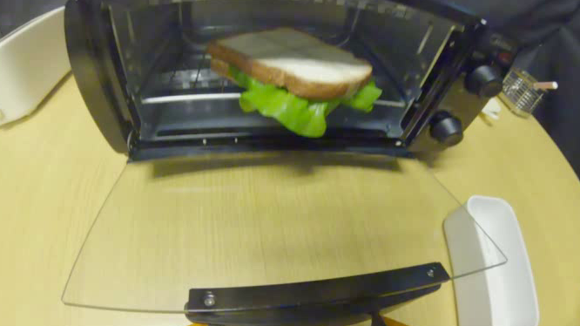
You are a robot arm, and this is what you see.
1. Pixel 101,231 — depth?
20.2 cm from the camera.
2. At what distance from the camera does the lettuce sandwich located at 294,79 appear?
Around 18.9 cm.
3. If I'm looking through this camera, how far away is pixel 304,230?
Maybe 23.1 cm.
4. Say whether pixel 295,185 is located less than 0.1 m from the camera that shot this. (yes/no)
No
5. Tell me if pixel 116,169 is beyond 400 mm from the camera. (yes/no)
No
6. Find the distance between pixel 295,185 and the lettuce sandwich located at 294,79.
About 11.8 cm.
